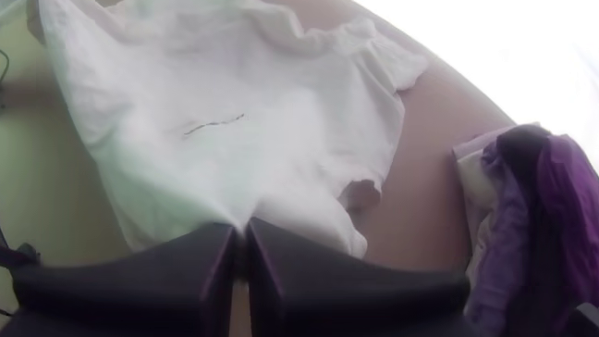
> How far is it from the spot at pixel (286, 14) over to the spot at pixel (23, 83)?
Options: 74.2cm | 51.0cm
51.0cm
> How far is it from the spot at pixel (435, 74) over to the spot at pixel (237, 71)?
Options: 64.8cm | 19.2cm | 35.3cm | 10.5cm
35.3cm
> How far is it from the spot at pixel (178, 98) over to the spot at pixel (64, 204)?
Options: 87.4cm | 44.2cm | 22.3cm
22.3cm
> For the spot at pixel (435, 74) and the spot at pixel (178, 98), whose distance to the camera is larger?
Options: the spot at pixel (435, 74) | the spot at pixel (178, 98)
the spot at pixel (435, 74)
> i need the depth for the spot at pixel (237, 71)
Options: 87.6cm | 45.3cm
45.3cm
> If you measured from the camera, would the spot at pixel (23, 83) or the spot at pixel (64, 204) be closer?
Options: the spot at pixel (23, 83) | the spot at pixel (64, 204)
the spot at pixel (64, 204)
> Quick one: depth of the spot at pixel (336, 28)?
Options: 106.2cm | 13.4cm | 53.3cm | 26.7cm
53.3cm
